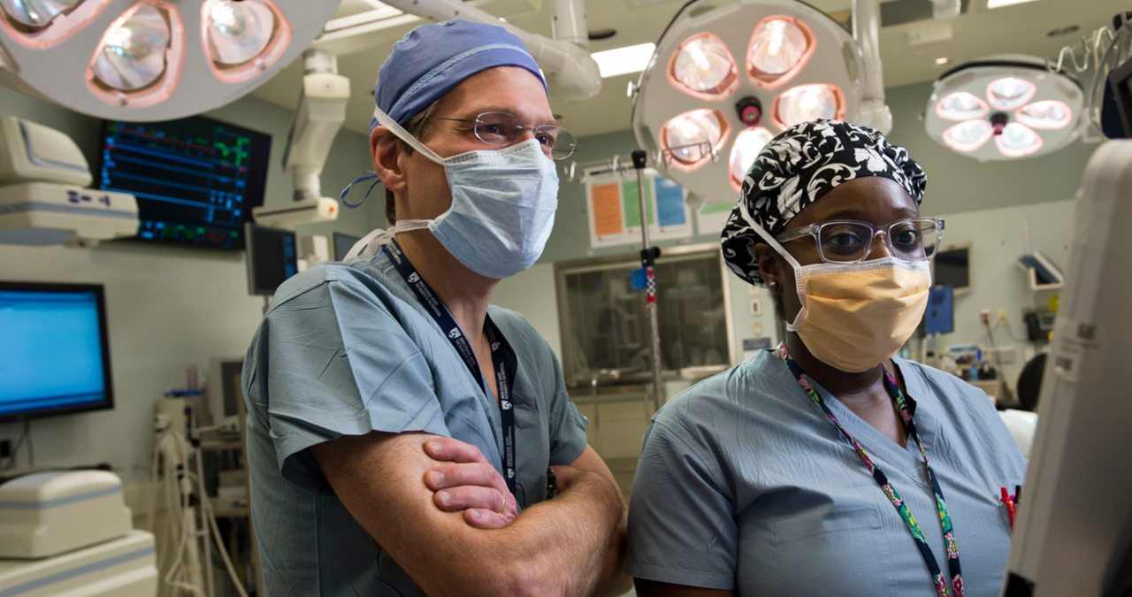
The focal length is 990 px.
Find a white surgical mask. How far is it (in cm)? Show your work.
Pixel: (485, 206)
Edge pixels: (361, 241), (556, 209)
Size in the image = √((556 − 361)² + (241 − 209)²) = 198 px
Actual size ≈ 21.3 cm
Depth = focal length × actual size ÷ size in the image = 990 × 21.3 ÷ 198 = 106.5 cm
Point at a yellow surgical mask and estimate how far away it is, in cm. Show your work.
Pixel: (856, 307)
Edge pixels: (799, 298), (921, 316)
Size in the image = √((921 − 799)² + (316 − 298)²) = 123 px
Actual size ≈ 13.9 cm
Depth = focal length × actual size ÷ size in the image = 990 × 13.9 ÷ 123 = 111.9 cm
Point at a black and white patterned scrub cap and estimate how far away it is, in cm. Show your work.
Pixel: (808, 180)
Edge pixels: (720, 239), (885, 140)
Size in the image = √((885 − 720)² + (239 − 140)²) = 192 px
Actual size ≈ 22.2 cm
Depth = focal length × actual size ÷ size in the image = 990 × 22.2 ÷ 192 = 114.5 cm
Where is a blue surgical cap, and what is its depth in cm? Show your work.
Pixel: (441, 65)
Edge pixels: (374, 92), (516, 37)
Size in the image = √((516 − 374)² + (92 − 37)²) = 152 px
Actual size ≈ 16.3 cm
Depth = focal length × actual size ÷ size in the image = 990 × 16.3 ÷ 152 = 106.2 cm
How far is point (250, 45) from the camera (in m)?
1.329
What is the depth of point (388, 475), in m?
0.859
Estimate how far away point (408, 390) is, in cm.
91.1
